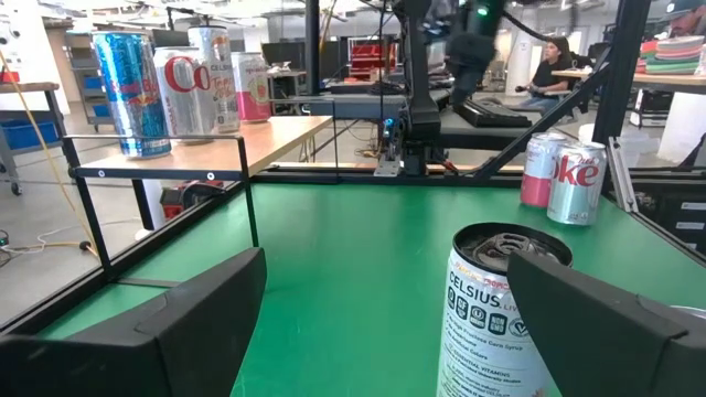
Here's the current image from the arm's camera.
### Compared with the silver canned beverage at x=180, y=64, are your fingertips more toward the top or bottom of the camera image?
bottom

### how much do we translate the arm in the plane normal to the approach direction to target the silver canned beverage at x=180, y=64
left 22.7 cm and up 6.5 cm

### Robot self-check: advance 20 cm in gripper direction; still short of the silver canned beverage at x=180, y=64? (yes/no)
yes

